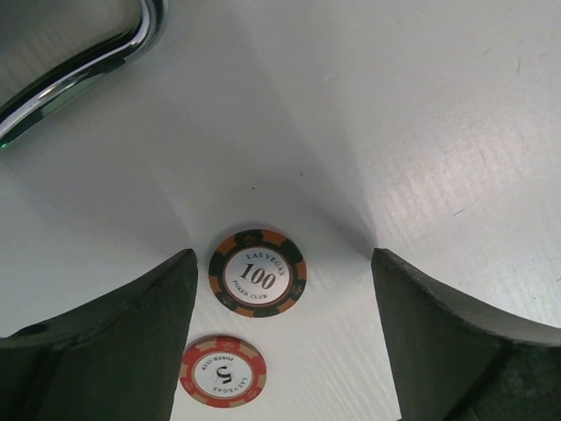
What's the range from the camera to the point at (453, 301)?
Roughly 9.1 cm from the viewpoint.
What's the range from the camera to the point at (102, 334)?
Roughly 7.5 cm from the viewpoint.
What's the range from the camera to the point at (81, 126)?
Roughly 13.5 cm from the viewpoint.
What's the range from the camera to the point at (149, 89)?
Roughly 13.1 cm from the viewpoint.
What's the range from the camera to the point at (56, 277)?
Roughly 15.8 cm from the viewpoint.
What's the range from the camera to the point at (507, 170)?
Roughly 14.1 cm from the viewpoint.
